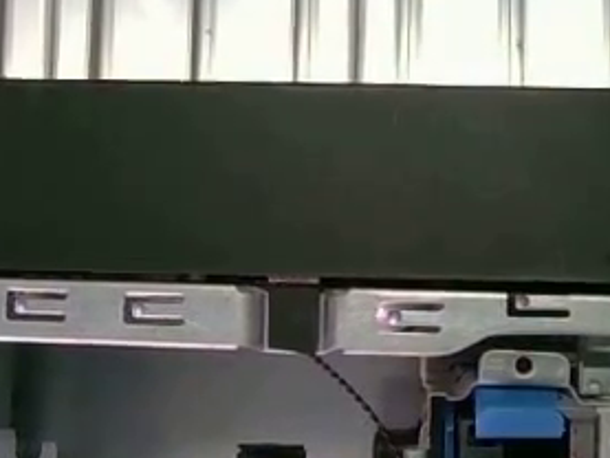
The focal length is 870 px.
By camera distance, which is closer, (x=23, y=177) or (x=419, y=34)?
(x=23, y=177)

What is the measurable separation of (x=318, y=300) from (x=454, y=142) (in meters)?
0.038

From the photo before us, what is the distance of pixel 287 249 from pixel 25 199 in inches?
1.91

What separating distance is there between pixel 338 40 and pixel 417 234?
203 millimetres

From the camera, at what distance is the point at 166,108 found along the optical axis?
0.162 metres

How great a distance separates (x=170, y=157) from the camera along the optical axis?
0.161 metres

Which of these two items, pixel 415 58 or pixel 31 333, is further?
pixel 415 58

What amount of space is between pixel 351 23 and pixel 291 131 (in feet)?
0.640

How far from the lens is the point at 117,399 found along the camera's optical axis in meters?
0.335

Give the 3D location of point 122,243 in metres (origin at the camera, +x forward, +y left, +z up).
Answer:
(0.161, 0.032, -0.003)

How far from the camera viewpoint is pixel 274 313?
160 millimetres

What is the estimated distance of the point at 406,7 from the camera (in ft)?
1.115

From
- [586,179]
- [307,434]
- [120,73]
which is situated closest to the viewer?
[586,179]

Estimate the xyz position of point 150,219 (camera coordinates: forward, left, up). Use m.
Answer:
(0.160, 0.027, 0.002)

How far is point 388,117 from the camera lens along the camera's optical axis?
6.14 inches

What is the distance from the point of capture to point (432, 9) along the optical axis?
33.8 centimetres

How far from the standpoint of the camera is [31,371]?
34.1cm

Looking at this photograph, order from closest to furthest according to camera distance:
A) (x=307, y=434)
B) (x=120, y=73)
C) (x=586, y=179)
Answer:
(x=586, y=179) → (x=307, y=434) → (x=120, y=73)

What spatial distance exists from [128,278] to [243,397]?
0.174 metres

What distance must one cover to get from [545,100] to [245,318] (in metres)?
0.067

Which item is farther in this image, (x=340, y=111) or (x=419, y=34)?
(x=419, y=34)

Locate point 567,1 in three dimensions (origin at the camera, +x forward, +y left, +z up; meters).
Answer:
(0.331, -0.101, 0.088)

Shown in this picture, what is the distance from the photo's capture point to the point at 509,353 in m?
0.162
